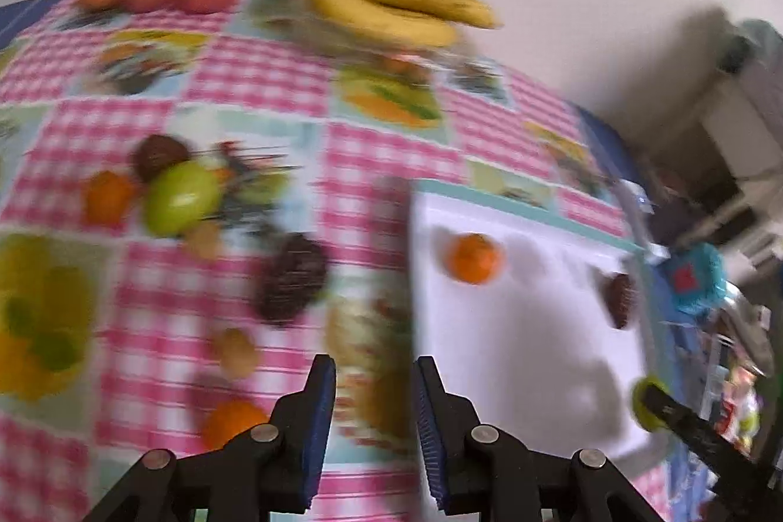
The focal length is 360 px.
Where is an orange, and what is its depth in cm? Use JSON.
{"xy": [476, 258], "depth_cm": 23.2}
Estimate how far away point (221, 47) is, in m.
0.284
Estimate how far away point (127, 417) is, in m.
0.150
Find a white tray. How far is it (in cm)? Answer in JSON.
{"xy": [532, 345], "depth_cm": 25.4}
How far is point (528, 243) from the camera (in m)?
0.299
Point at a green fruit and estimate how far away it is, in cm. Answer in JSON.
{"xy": [182, 194], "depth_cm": 18.2}
